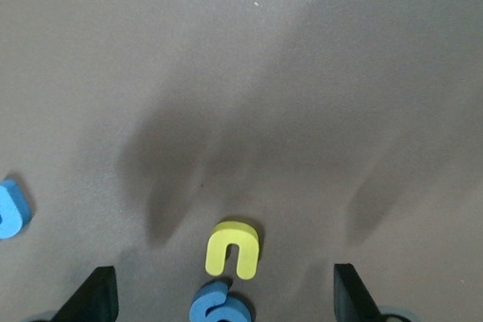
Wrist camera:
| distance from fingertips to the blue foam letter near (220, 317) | 0.027 metres |
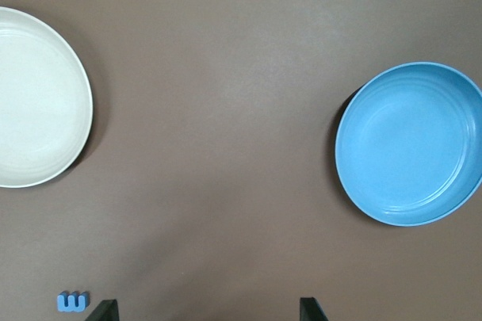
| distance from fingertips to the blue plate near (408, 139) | 0.350 metres |
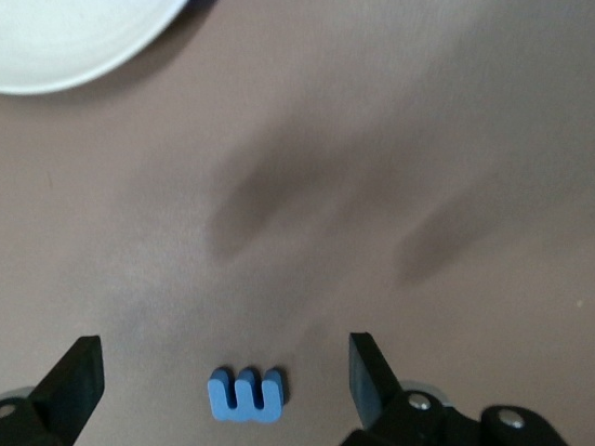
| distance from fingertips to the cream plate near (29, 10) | 0.167 metres |
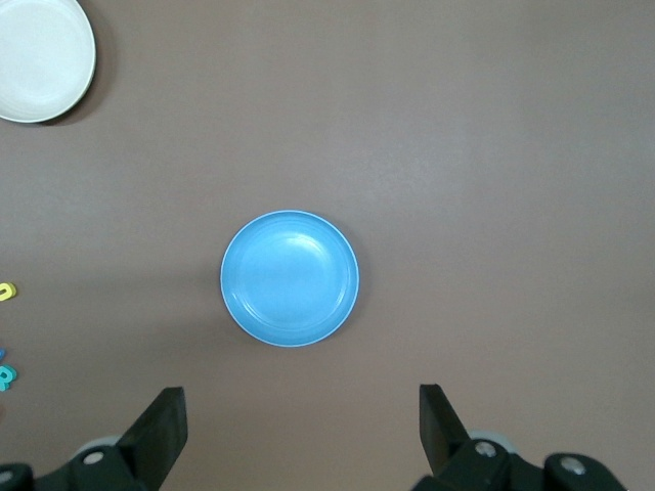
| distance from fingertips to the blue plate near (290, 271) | 0.422 metres |
